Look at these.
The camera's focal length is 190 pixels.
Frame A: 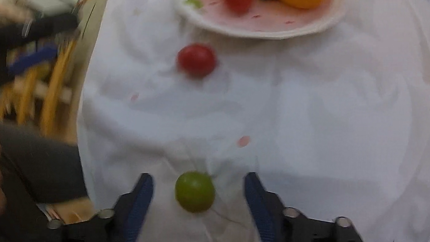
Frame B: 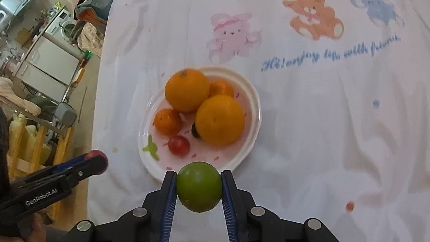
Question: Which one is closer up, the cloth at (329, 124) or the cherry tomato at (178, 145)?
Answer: The cloth, by the look of it.

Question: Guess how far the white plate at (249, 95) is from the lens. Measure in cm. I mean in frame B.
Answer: Around 25.5 cm.

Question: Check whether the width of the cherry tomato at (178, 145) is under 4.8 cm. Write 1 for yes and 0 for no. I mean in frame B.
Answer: 1

